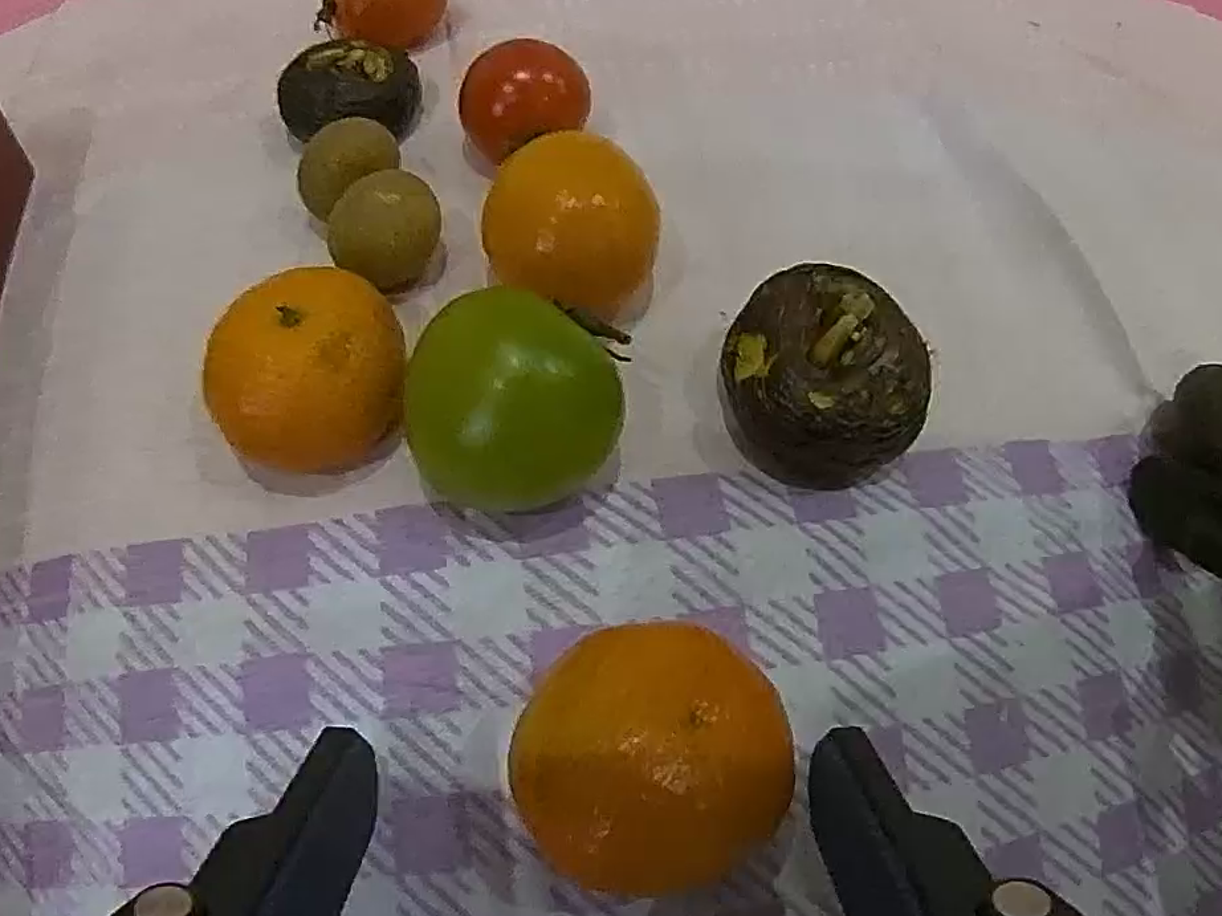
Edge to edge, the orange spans 39 millimeters.
